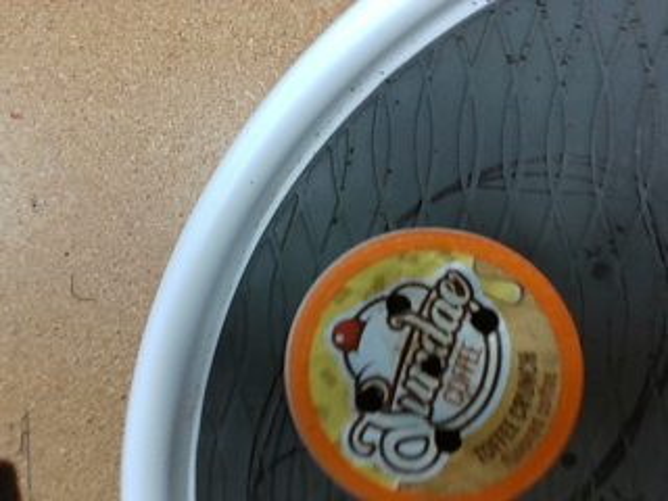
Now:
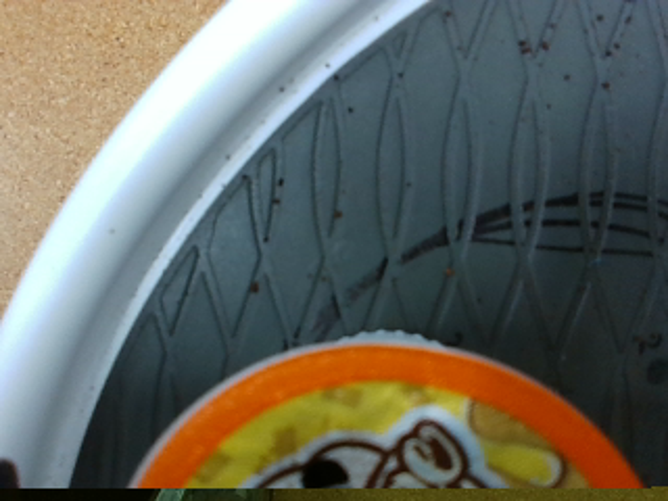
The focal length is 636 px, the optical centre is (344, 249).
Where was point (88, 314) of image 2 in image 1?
[232, 236]
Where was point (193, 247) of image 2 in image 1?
[294, 194]
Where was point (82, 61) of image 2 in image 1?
[149, 53]
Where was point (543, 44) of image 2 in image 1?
[522, 57]
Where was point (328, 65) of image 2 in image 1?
[382, 73]
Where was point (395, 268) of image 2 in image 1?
[427, 206]
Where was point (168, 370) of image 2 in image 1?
[278, 275]
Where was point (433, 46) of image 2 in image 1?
[451, 60]
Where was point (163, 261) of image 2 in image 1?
[276, 204]
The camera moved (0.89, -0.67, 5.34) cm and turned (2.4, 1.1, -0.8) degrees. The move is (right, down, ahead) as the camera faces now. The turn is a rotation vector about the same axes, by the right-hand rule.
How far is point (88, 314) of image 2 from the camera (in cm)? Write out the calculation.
Match in image 1: (232, 236)
Lens distortion: small
With the camera's turn undone = (232, 236) rotated by (-2.4, -1.1, 0.8) degrees = (219, 261)
Shift in x = 219 − 88 = 131 px
Pixels from centre = 219 − 344 = -125 px
Depth = (focal length × move right − pixels from centre × move ahead) ÷ shift = (636 × 0.89 − (-125) × 5.34) ÷ 131 = (566.04 − (-667.5)) ÷ 131 = 1233.54 ÷ 131 = 9.4 cm
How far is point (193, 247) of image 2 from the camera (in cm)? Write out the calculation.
Match in image 1: (294, 194)
Lens distortion: small
With the camera's turn undone = (294, 194) rotated by (-2.4, -1.1, 0.8) degrees = (282, 220)
Shift in x = 282 − 193 = 89 px
Pixels from centre = 282 − 344 = -62 px
Depth = (focal length × move right − pixels from centre × move ahead) ÷ shift = (636 × 0.89 − (-62) × 5.34) ÷ 89 = (566.04 − (-331.08)) ÷ 89 = 897.12 ÷ 89 = 10.1 cm
